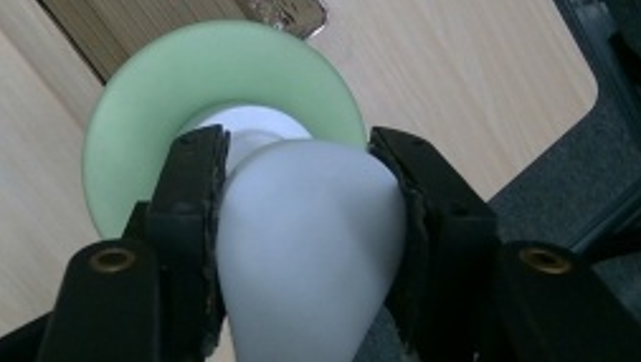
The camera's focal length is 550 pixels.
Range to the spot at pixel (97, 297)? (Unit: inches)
2.5 in.
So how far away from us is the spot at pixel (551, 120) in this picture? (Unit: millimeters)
560 mm.
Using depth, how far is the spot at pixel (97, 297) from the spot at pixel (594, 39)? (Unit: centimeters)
151.6 cm.
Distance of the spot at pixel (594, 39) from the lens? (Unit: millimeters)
1375 mm.
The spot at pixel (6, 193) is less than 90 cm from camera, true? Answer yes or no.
Yes.
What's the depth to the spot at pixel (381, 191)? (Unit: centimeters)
9.3 cm.
